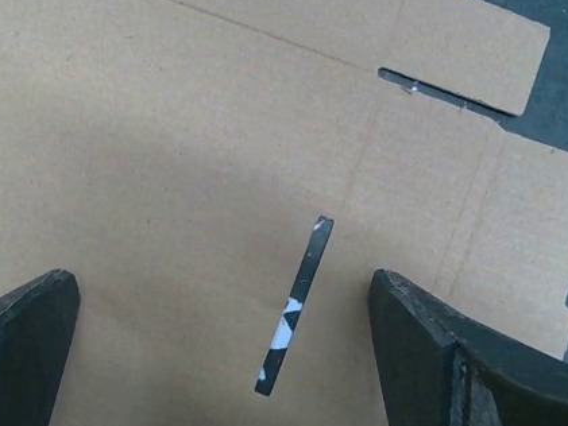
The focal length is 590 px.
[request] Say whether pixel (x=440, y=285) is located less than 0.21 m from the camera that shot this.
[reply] Yes
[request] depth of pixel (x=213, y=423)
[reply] The depth is 15.2 cm.
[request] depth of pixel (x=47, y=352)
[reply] I'd say 12.6 cm.
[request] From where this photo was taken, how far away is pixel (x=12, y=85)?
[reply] Depth: 15.4 cm.
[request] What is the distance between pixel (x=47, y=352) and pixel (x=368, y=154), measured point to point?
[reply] ~9.3 cm
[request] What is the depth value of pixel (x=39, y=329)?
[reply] About 12.1 cm.
